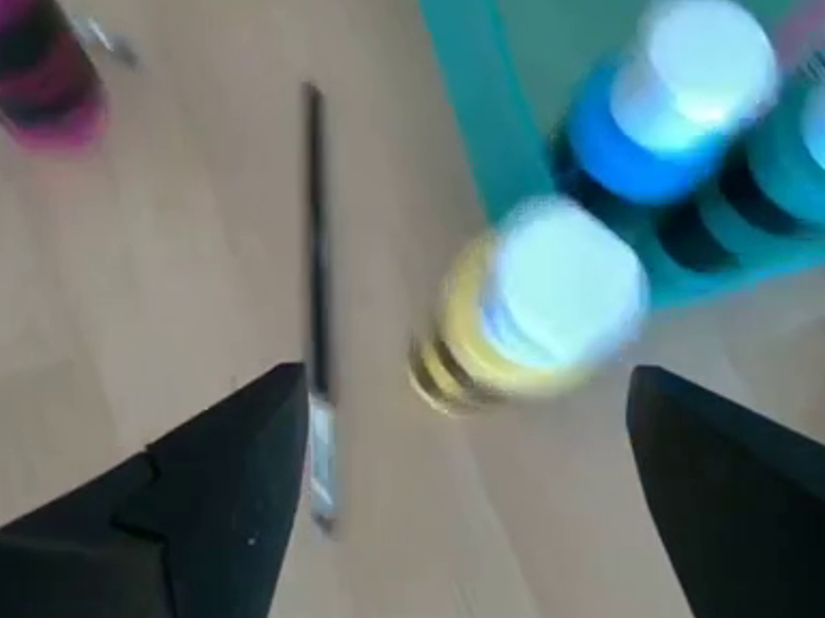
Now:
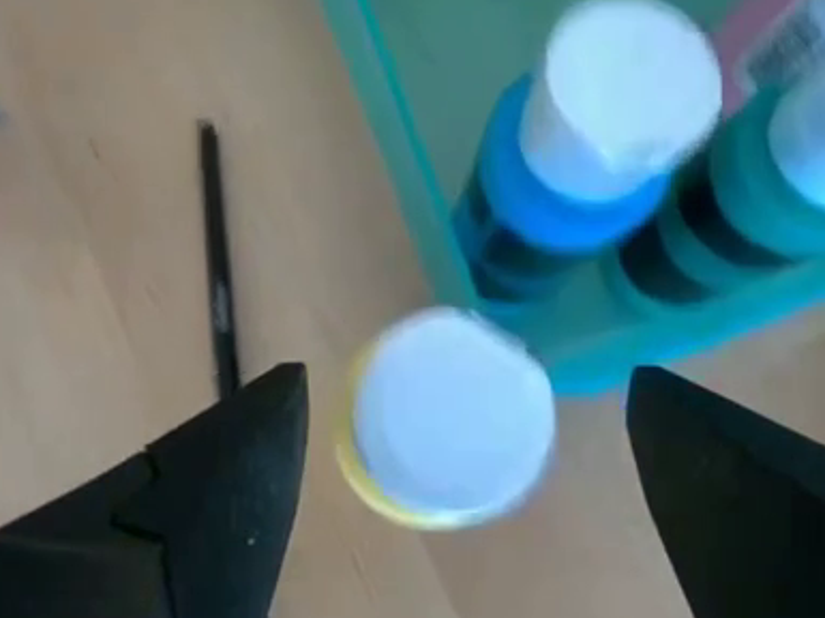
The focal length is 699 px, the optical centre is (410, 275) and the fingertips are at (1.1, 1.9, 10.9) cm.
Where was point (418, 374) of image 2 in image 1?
[546, 255]
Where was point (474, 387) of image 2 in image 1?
[588, 262]
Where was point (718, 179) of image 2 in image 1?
[755, 158]
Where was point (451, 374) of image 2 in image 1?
[572, 250]
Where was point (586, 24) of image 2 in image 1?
[678, 11]
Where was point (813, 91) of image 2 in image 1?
out of view
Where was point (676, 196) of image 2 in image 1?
[715, 177]
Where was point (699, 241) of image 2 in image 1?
[733, 210]
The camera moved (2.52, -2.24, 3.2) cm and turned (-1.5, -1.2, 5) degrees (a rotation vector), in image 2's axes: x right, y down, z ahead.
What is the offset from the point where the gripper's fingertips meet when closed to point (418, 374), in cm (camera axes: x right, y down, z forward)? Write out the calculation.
In image 1: (546, 255)
Lens distortion: small
Corrected for the turn = (546, 255) rotated by (1.5, 1.2, -5) degrees = (558, 224)
Parallax in y = 224 - 374 = -150 px
Pixels from centre = 224 - 275 = -51 px
Depth = (focal length * move down - pixels from centre * move ahead) / parallax = (699 * (-2.24) - (-51) * 3.2) / (-150) = (-1565.76 - (-163.2)) / (-150) = -1402.56 / (-150) = 9.4 cm
Right of the camera = (x - centre x) * depth / focal length = (418 - 410) * 9.4 / 699 = 0.1 cm
Down from the camera = (y - centre y) * depth / focal length = (374 - 275) * 9.4 / 699 = 1.3 cm
From the fingertips = (right, down, depth) - fingertips = (0.1, 1.3, 9.4) - (1.1, 1.9, 10.9) = (-1.0, -0.6, -1.5) cm
Would closing now pinch that exact spot? maybe
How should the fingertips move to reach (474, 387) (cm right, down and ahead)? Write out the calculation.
In image 1: (588, 262)
Lens distortion: small
Corrected for the turn = (588, 262) rotated by (1.5, 1.2, -5) degrees = (601, 227)
Parallax in y = 227 - 387 = -160 px
Pixels from centre = 227 - 275 = -48 px
Depth = (focal length * move down - pixels from centre * move ahead) / parallax = (699 * (-2.24) - (-48) * 3.2) / (-160) = (-1565.76 - (-153.6)) / (-160) = -1412.16 / (-160) = 8.8 cm
Right of the camera = (x - centre x) * depth / focal length = (474 - 410) * 8.8 / 699 = 0.8 cm
Down from the camera = (y - centre y) * depth / focal length = (387 - 275) * 8.8 / 699 = 1.4 cm
From the fingertips = (right, down, depth) - fingertips = (0.8, 1.4, 8.8) - (1.1, 1.9, 10.9) = (-0.3, -0.5, -2.1) cm
Would closing now pinch that exact spot? maybe
